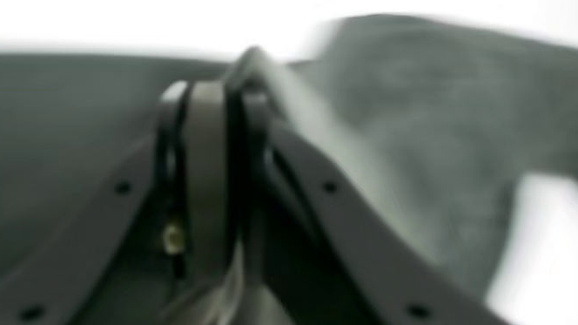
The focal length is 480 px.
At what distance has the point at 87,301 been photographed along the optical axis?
6.0cm

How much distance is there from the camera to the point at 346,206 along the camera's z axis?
0.08 m

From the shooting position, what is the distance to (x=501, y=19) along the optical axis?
41.7cm

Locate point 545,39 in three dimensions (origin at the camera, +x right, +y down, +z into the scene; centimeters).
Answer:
(20.8, -10.2, 41.8)

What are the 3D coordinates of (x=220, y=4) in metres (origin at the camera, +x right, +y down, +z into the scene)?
(-0.051, -0.117, 0.347)

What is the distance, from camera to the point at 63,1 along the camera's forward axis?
31.2 centimetres

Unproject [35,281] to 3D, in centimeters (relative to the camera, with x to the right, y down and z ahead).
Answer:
(-3.4, 1.6, 6.1)

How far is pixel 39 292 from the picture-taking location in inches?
2.34

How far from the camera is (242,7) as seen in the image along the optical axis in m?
0.35

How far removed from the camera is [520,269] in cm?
31.9

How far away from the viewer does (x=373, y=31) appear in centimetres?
37.0

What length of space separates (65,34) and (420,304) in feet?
1.02

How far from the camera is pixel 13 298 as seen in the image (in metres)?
0.06
